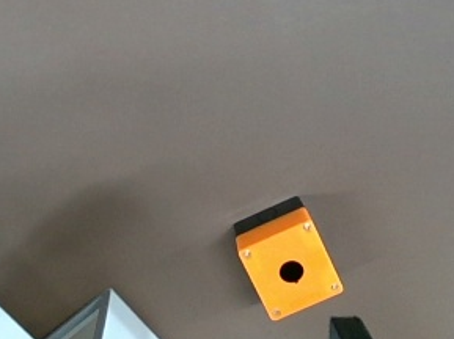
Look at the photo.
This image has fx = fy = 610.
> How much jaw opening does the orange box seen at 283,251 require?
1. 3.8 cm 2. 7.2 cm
2
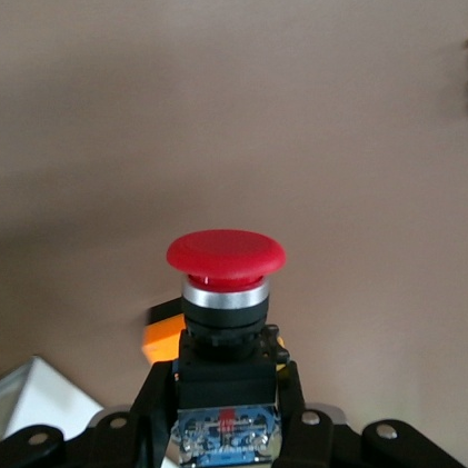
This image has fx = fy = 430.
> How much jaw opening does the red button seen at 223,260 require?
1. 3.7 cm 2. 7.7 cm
1
